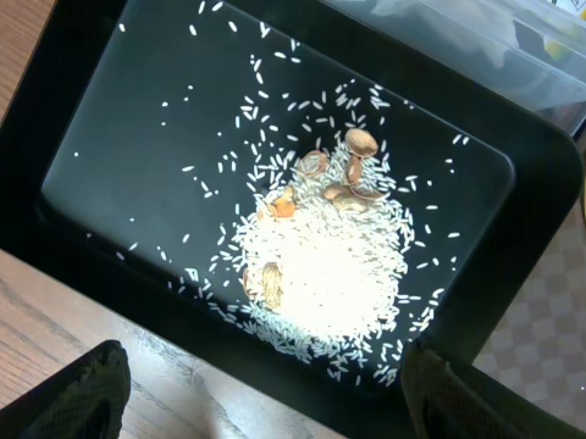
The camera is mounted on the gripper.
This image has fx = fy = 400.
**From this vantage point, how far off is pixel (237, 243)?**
Roughly 0.238 meters.

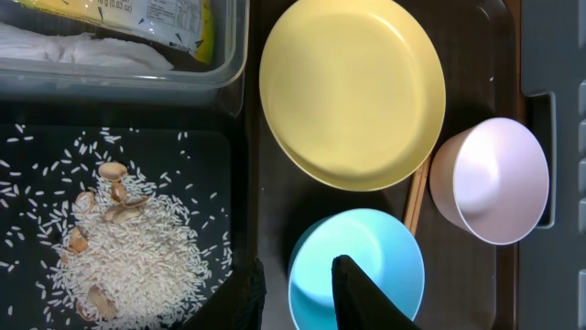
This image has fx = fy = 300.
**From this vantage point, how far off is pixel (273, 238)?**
Roughly 0.265 meters.

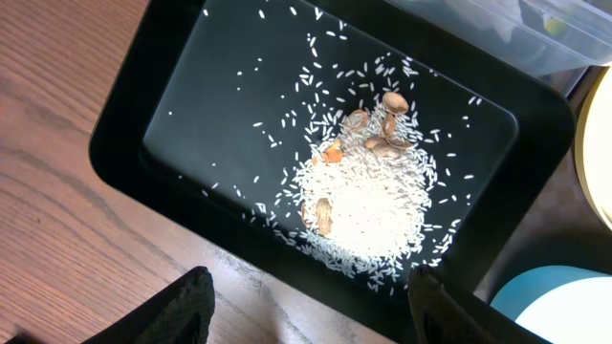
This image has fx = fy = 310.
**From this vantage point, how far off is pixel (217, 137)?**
Roughly 0.241 meters.

